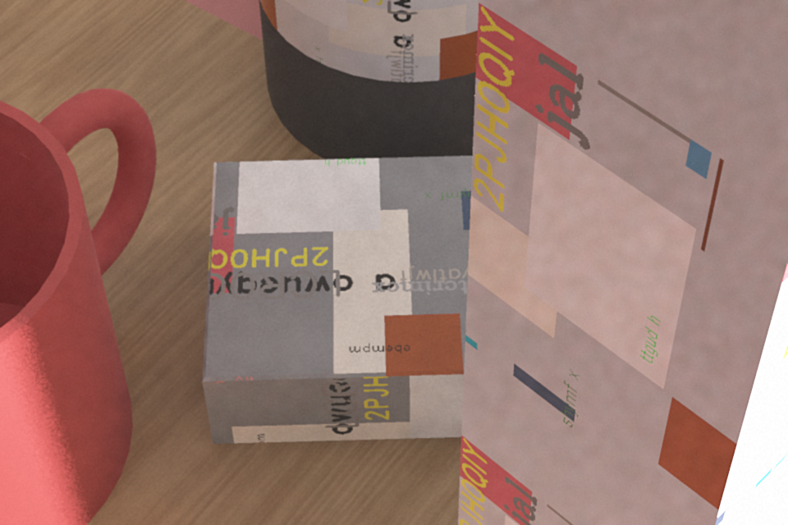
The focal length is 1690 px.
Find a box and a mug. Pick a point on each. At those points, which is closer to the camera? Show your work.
Box: at (337, 299), depth ≈ 42.5 cm
Mug: at (70, 315), depth ≈ 37.0 cm
Compare the depths: 37.0 < 42.5
Closer to the camera: mug
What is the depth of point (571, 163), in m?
0.229
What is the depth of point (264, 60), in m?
0.503
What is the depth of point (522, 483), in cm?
29.8
